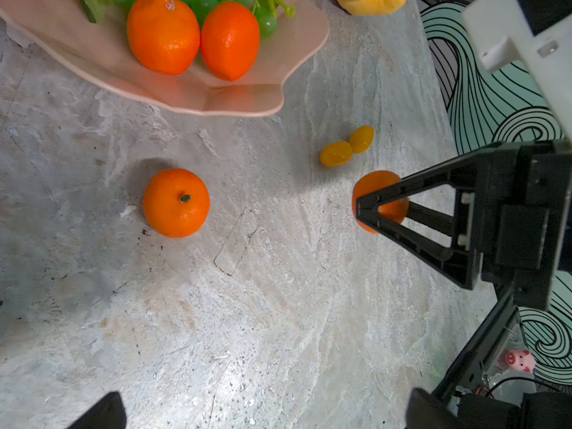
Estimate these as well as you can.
Input: In standard image coordinates, is the x value of the salmon-pink fruit bowl located at (90, 47) less than half the image width?
(A) no (B) yes
Output: (B) yes
Input: Which vertical edge of the frame is not the closest one to the salmon-pink fruit bowl located at (90, 47), left or right?
(A) right (B) left
Output: (A) right
